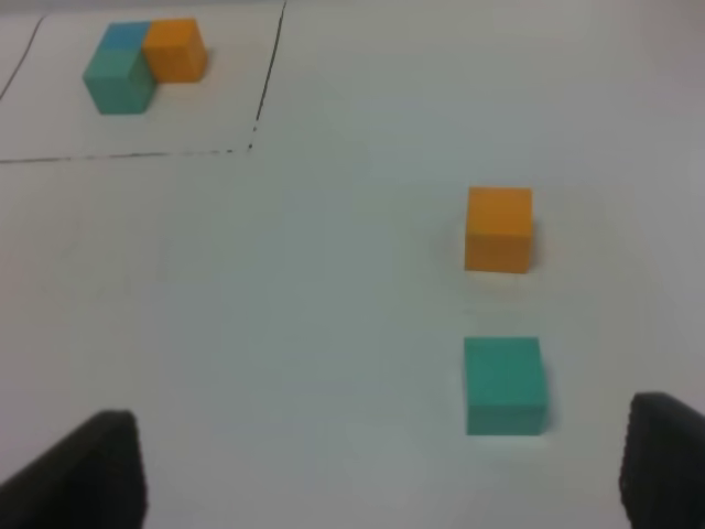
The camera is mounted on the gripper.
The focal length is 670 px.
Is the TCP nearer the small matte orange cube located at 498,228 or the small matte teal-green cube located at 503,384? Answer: the small matte teal-green cube
